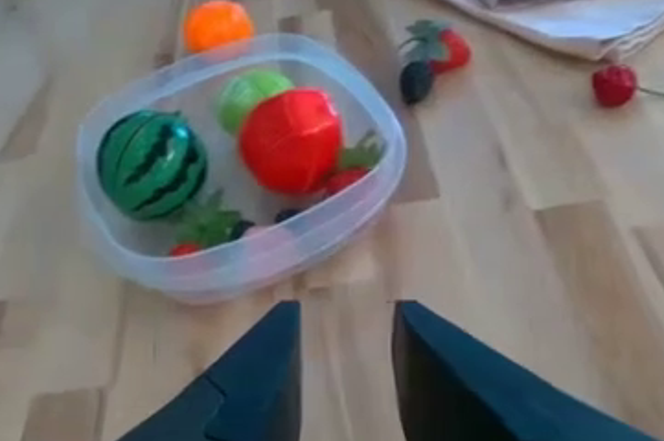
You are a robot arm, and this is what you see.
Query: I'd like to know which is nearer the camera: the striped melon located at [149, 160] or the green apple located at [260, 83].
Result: the striped melon
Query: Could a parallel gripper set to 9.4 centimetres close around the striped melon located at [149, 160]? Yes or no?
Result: yes
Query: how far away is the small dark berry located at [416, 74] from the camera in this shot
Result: about 38 centimetres
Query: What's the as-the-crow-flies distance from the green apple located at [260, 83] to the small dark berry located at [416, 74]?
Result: about 10 centimetres
